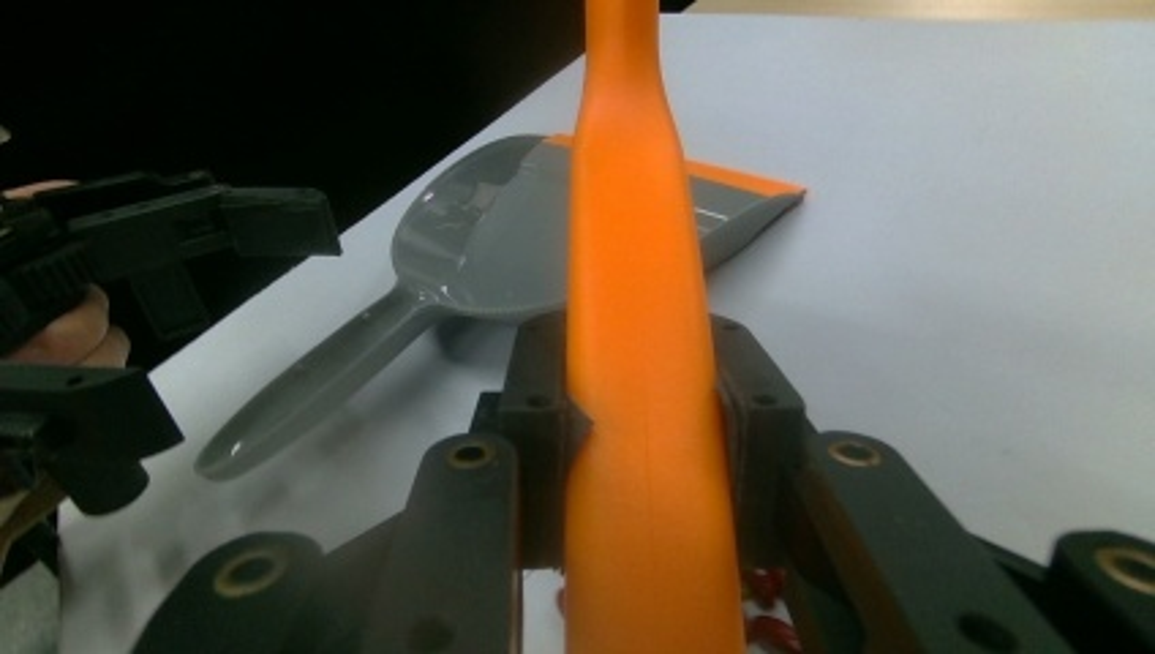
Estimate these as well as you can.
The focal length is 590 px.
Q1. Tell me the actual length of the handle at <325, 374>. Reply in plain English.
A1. The maximum extent of the handle at <325, 374> is roughly 0.103 metres.

